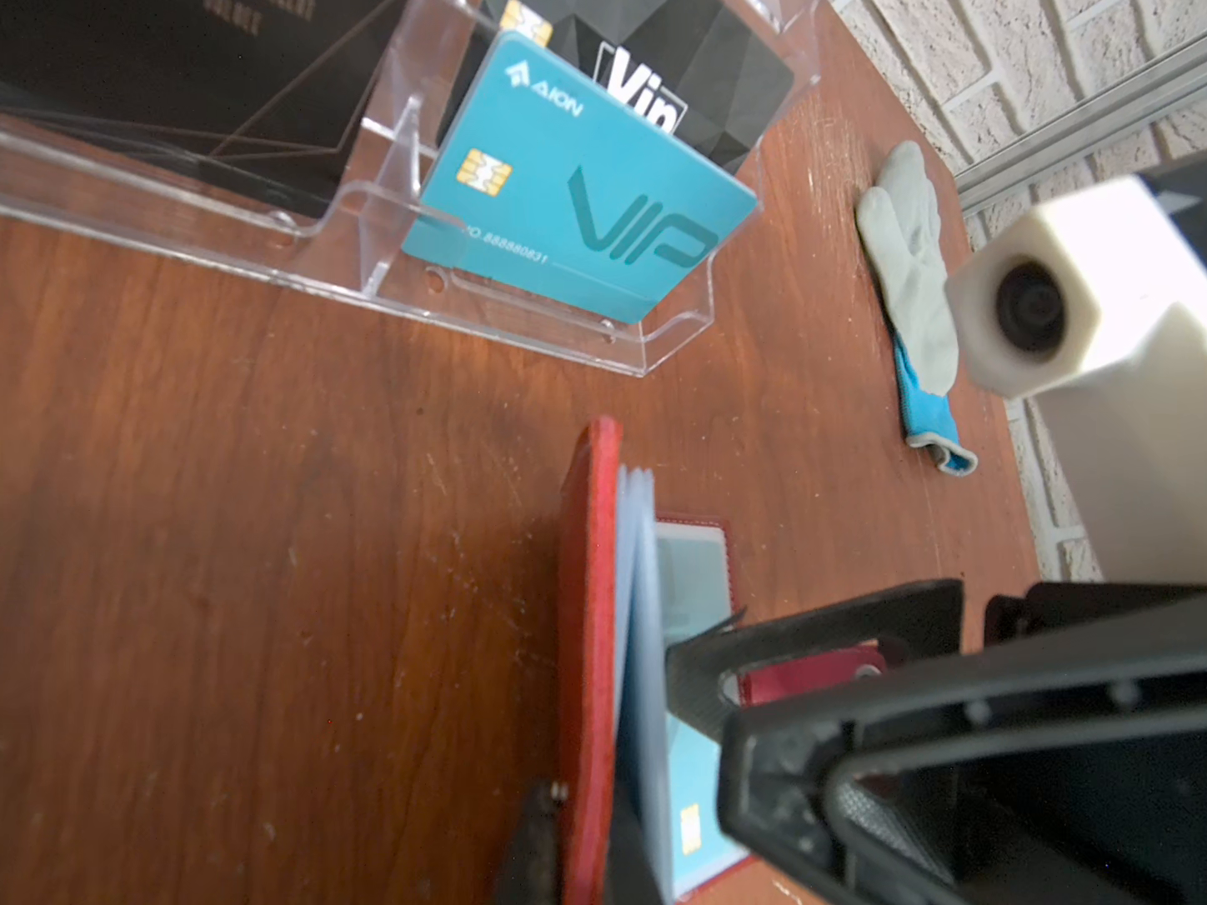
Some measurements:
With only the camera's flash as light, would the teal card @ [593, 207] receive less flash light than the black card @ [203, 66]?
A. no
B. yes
B. yes
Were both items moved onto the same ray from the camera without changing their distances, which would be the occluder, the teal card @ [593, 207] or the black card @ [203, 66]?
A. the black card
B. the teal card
A. the black card
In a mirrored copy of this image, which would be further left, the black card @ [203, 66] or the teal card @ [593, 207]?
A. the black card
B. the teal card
B. the teal card
